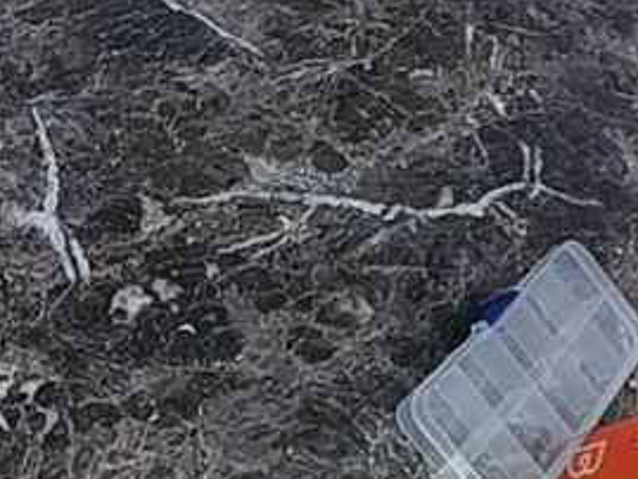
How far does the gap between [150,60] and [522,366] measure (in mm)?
196

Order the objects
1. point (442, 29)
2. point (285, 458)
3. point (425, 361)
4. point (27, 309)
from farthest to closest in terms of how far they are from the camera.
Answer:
point (442, 29) > point (425, 361) > point (285, 458) > point (27, 309)

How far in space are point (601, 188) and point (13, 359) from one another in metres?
0.31

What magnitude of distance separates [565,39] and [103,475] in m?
0.36

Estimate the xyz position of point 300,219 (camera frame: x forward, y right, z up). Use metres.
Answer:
(0.328, -0.008, 0.008)

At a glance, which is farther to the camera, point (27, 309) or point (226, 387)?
point (226, 387)

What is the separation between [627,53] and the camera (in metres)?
0.49

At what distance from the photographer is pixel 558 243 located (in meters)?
0.39

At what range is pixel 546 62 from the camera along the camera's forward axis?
0.44 m

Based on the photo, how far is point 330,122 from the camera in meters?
0.36

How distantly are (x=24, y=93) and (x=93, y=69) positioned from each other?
31 millimetres

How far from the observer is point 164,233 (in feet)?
0.98

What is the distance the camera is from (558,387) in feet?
1.05

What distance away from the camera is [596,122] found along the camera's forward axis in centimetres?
44.3

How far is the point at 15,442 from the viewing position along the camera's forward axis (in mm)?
244

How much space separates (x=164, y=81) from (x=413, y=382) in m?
0.16

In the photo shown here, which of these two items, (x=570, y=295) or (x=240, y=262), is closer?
(x=240, y=262)

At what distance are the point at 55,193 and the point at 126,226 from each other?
0.095ft

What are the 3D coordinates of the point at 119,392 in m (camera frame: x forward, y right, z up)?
(0.267, -0.067, -0.052)

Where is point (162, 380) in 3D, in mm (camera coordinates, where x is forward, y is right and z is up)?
(276, -54, -49)

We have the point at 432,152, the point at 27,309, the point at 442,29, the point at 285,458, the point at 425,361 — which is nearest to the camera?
the point at 27,309

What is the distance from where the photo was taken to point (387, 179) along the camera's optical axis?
356 mm

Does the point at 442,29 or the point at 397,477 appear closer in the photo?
the point at 397,477
